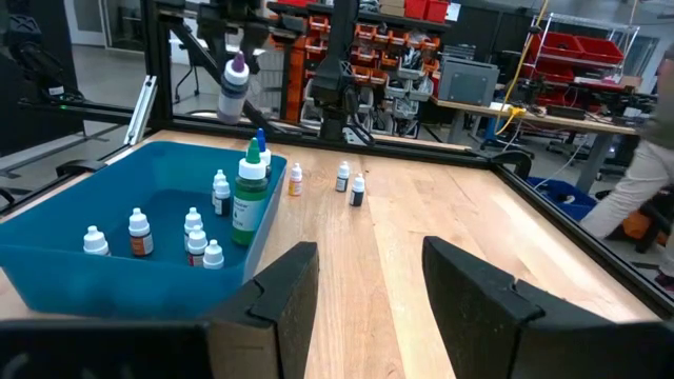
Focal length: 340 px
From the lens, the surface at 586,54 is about 346 cm away.
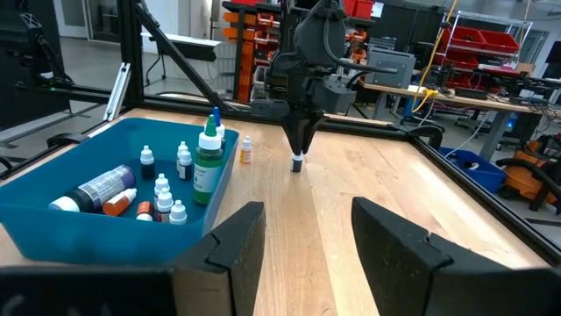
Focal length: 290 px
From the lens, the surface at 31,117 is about 258 cm away.
